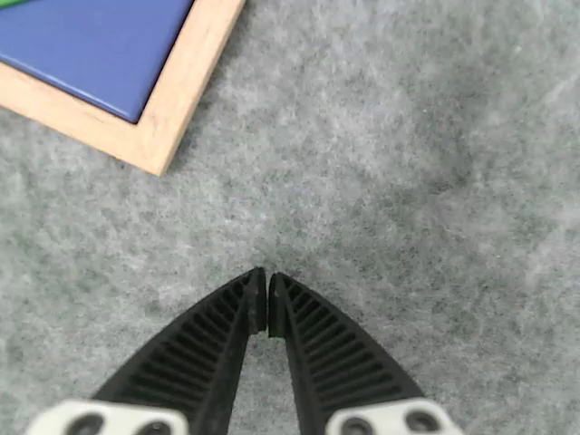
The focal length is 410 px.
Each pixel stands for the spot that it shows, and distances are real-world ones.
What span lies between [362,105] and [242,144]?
39mm

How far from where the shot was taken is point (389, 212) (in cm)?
13.3

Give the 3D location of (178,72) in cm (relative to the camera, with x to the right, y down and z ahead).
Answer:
(-2.9, -3.8, 11.2)

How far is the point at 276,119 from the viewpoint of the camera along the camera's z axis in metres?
0.12

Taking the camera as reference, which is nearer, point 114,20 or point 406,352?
point 114,20

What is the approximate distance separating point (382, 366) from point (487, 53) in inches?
4.12

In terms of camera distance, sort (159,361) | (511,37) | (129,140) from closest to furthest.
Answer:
1. (159,361)
2. (129,140)
3. (511,37)

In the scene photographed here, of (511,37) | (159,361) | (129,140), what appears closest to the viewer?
(159,361)

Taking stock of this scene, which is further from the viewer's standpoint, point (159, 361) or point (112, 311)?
point (112, 311)

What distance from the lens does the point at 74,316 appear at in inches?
4.78

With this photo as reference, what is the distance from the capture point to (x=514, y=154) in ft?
0.45

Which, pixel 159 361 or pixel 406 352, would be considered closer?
pixel 159 361

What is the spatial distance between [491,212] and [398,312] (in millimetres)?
46

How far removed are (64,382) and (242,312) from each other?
6.2cm

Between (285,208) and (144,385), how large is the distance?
0.210ft

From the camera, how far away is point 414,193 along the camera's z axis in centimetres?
13.4

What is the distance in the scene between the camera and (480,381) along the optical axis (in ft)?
0.47

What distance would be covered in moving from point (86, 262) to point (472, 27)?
139 mm

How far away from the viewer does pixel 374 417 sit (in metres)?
0.07

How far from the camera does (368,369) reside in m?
0.09

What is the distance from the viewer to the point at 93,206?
4.71 inches

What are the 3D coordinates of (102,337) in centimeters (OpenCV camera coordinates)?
(-5.4, 3.7, 12.3)

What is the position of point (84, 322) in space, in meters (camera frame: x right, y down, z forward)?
(-0.059, 0.032, 0.122)
